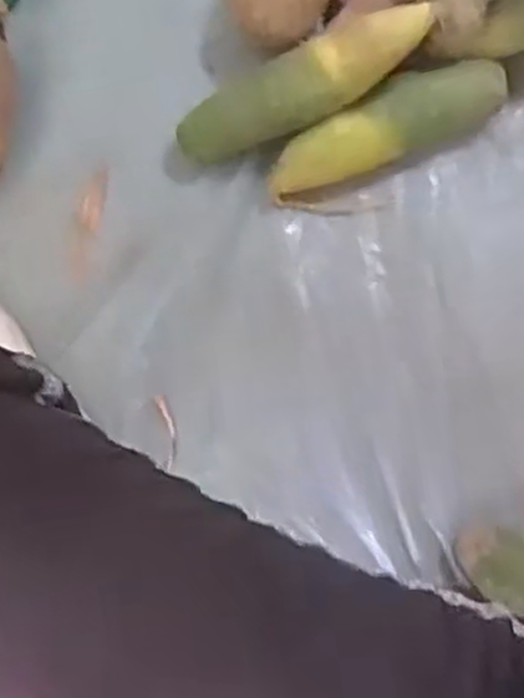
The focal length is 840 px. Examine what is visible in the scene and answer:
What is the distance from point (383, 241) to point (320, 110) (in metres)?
0.12

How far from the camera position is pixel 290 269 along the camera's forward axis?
0.73 meters

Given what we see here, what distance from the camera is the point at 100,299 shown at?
723 mm

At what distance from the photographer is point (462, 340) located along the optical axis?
2.384 ft

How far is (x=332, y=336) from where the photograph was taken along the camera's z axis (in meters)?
0.73

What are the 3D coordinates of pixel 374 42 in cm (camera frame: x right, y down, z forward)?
(8.1, -22.9, 64.1)

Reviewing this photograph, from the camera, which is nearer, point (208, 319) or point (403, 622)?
point (403, 622)

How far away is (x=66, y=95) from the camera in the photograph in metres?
0.73

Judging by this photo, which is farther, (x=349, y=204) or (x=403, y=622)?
(x=349, y=204)

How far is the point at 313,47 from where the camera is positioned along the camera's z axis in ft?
2.12

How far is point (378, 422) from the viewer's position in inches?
28.62

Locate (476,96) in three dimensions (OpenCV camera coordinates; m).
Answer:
(0.160, -0.195, 0.673)

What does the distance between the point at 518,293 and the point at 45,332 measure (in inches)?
15.55

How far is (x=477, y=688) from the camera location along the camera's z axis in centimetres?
38.0

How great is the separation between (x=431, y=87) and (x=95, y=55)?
29.4 centimetres

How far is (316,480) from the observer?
721 millimetres

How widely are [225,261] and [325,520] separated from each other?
23.2 cm

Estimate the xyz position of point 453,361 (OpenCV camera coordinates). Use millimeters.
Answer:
(154, 9, 727)

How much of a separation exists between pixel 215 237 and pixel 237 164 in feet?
0.21

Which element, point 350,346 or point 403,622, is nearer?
point 403,622

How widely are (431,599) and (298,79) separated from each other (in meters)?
0.41
